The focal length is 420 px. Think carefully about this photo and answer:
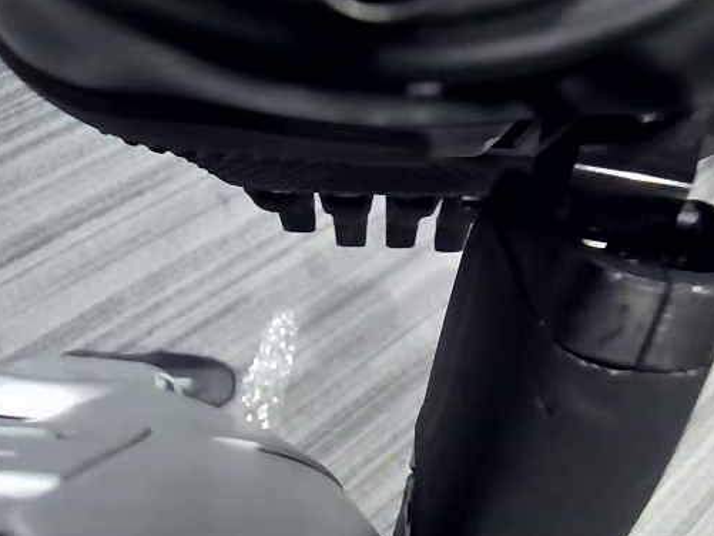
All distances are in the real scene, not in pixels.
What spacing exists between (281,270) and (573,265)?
0.594 metres

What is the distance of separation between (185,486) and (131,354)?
1.647 ft

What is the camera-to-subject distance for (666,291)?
0.043 metres

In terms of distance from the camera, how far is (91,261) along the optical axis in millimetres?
587

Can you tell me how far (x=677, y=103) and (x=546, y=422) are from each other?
0.132 feet

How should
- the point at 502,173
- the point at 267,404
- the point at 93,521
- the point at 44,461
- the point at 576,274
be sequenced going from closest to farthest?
1. the point at 576,274
2. the point at 502,173
3. the point at 93,521
4. the point at 44,461
5. the point at 267,404

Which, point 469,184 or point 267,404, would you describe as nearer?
point 469,184

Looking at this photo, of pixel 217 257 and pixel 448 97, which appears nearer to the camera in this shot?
pixel 448 97

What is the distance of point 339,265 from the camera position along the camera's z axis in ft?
2.104

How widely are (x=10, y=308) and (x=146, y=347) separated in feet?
0.531

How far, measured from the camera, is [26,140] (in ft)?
1.980

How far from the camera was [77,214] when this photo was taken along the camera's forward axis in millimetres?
596

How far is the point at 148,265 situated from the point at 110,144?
0.558 ft

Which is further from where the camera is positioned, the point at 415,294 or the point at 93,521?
the point at 415,294

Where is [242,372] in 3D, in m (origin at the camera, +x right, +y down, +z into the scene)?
(-0.158, 0.146, 0.588)

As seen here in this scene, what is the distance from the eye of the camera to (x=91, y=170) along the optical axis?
610mm

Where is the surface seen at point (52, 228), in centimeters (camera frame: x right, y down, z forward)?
(-38.8, -4.7, 58.8)

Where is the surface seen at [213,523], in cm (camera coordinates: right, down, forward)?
(-3.9, 6.9, 11.1)

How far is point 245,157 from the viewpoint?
0.069 m

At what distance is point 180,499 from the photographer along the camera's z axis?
0.123m

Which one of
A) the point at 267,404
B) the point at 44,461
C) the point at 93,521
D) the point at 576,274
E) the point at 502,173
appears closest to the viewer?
the point at 576,274

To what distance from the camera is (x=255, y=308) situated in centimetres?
60.8

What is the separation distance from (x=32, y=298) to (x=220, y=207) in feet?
0.836
